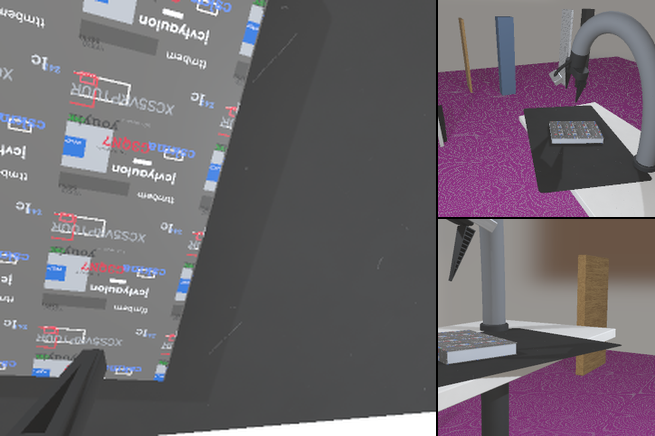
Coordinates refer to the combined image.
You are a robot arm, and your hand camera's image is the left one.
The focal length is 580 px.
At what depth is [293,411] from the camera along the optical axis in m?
0.383

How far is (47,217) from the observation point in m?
0.258

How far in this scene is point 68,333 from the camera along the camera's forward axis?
28.8cm

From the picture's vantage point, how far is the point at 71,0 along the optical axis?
0.730 feet

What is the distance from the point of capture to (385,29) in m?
0.275

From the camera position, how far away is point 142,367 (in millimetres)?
307

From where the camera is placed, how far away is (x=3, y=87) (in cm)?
23.2
